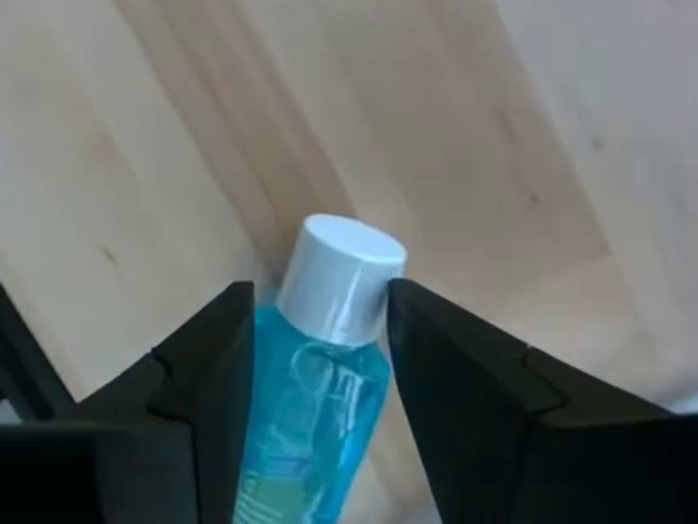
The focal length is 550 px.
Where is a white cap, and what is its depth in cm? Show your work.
Pixel: (347, 259)
Edges: (320, 339), (361, 223)
Apparent size = √((361 - 320)² + (339 - 223)²) = 123 px
Actual size ≈ 2.6 cm
Depth = focal length × actual size / apparent size = 550 × 2.6 / 123 = 11.6 cm
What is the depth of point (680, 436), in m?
0.04
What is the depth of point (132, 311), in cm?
14.1
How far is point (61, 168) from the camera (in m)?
0.14
